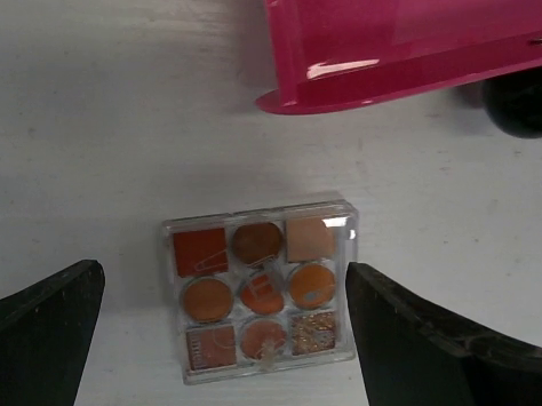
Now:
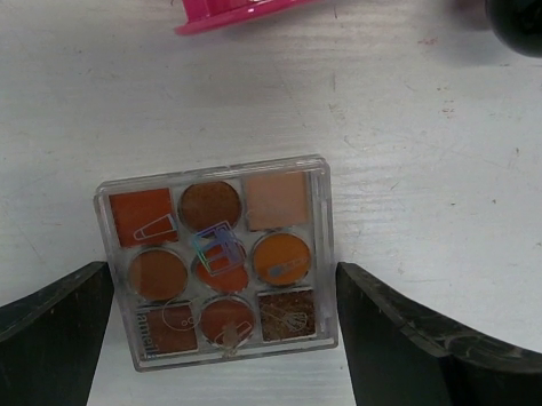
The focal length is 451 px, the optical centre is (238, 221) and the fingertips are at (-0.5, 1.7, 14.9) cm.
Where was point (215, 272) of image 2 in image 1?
[260, 297]
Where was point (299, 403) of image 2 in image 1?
out of view
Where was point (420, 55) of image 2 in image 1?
[427, 126]
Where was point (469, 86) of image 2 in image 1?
[462, 150]
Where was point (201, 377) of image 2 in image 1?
[232, 389]
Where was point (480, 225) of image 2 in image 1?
[465, 259]
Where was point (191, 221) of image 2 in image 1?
[242, 255]
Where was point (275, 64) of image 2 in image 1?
[317, 128]
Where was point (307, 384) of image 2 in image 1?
[320, 394]
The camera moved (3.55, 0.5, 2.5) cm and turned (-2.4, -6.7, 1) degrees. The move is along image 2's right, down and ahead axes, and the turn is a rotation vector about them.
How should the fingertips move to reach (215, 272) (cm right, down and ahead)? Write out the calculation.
In image 1: (260, 297)
Lens distortion: small
Without the rotation = (260, 297) rotated by (2.4, 6.7, -1) degrees = (314, 278)
Disparity in x = 314 − 215 = 99 px
Pixels from centre = 314 − 238 = 76 px
Depth = (focal length × move right − pixels from centre × move ahead) ÷ disparity = (451 × 3.55 − 76 × 2.5) ÷ 99 = (1601.05 − 190) ÷ 99 = 1411.05 ÷ 99 = 14.3 cm
Right of the camera = (x − centre x) × depth ÷ focal length = (215 − 238) × 14.3 ÷ 451 = -0.7 cm
Down from the camera = (y − centre y) × depth ÷ focal length = (272 − 221) × 14.3 ÷ 451 = 1.6 cm
From the fingertips = (right, down, depth) − fingertips = (-0.7, 1.6, 14.3) − (-0.5, 1.7, 14.9) = (-0.2, -0.1, -0.6) cm
Between the fingers? yes
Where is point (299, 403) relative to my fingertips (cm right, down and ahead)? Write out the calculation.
In image 1: out of view, so can't triangulate
Depth ≈ 17.5 cm
Right of the camera = (x − centre x) × depth ÷ focal length = (299 − 238) × 17.5 ÷ 451 = 2.4 cm
Down from the camera = (y − centre y) × depth ÷ focal length = (403 − 221) × 17.5 ÷ 451 = 7.1 cm
From the fingertips = (right, down, depth) − fingertips = (2.4, 7.1, 17.5) − (-0.5, 1.7, 14.9) = (2.9, 5.4, 2.6) cm
Between the fingers? no
